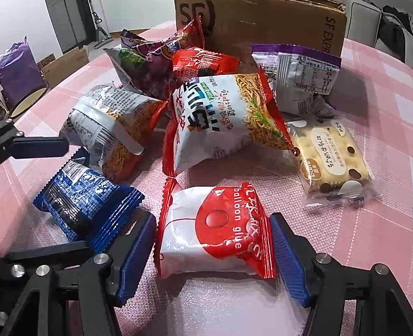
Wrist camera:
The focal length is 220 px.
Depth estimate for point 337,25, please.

16.5 cm

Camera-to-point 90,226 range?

13.9 cm

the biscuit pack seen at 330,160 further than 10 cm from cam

yes

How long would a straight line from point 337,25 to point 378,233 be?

22.0 cm

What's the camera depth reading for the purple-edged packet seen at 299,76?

18.4 cm

